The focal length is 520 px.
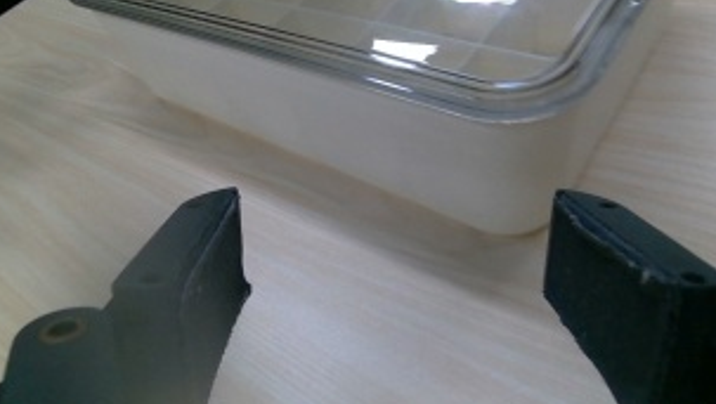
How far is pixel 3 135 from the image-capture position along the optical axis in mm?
362

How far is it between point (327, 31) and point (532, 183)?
5.56 inches

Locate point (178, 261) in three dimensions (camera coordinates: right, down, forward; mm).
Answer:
(-26, 9, 74)

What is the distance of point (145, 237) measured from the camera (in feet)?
0.87

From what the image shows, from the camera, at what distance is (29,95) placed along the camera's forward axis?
1.281ft

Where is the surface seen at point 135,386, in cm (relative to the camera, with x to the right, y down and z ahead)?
(-3.1, 2.6, 7.1)

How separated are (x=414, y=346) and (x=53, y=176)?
0.26 meters

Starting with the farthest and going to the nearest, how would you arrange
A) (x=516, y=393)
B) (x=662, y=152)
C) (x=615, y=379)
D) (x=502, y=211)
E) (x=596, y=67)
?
(x=662, y=152) → (x=502, y=211) → (x=516, y=393) → (x=596, y=67) → (x=615, y=379)

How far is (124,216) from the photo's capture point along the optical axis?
280 mm

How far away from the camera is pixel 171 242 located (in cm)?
8.0

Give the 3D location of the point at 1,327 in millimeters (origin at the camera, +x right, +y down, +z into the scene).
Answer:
(-176, 62, 250)

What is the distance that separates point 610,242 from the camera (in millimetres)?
81

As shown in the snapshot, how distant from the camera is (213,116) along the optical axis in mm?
301

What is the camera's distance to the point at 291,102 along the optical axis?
0.23 m

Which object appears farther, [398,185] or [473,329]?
[398,185]

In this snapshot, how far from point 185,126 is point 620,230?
0.28m

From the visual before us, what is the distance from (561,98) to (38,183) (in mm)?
308

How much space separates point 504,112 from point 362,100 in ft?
0.18

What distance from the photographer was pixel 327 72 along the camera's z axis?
0.18 metres

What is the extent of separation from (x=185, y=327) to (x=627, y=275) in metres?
0.06

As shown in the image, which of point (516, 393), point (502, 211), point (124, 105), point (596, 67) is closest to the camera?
point (596, 67)

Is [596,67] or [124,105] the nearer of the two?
[596,67]

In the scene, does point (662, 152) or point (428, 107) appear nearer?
point (428, 107)
